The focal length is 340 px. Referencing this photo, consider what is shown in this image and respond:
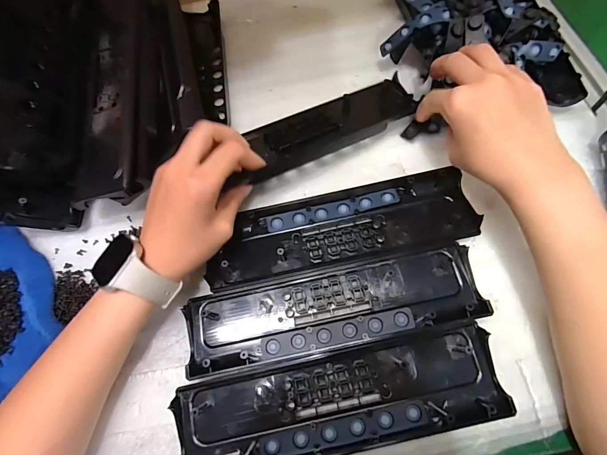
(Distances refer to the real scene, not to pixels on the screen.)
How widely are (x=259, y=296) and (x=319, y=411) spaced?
0.345ft

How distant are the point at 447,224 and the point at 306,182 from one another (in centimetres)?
14.2

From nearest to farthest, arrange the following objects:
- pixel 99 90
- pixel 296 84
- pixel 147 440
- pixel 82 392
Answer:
pixel 82 392 → pixel 147 440 → pixel 99 90 → pixel 296 84

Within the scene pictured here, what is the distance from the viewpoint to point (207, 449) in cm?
26.2

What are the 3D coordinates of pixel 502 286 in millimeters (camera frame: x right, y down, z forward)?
(172, 51, 294)

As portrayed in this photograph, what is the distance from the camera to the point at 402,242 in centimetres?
31.1

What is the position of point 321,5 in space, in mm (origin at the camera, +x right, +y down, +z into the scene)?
(24, -294, 449)

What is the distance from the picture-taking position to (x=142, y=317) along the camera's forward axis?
265 mm

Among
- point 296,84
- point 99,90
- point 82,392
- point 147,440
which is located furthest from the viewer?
point 296,84

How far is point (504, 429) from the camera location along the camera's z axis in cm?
25.9

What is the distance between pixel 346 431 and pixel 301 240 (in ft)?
0.52

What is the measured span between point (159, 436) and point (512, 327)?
29.8 cm

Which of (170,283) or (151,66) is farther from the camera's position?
(151,66)

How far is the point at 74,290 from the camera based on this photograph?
1.053ft

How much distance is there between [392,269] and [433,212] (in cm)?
6.7

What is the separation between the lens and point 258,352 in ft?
0.93

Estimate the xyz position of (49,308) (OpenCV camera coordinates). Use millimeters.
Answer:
(-232, 74, 310)

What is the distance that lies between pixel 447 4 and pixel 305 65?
0.524 feet

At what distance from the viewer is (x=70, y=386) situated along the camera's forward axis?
234mm

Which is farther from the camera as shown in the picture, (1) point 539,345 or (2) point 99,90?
(2) point 99,90

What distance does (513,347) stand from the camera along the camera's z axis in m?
0.28

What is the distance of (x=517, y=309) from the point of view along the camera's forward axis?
0.938ft

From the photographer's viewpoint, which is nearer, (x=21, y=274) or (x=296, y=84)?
(x=21, y=274)
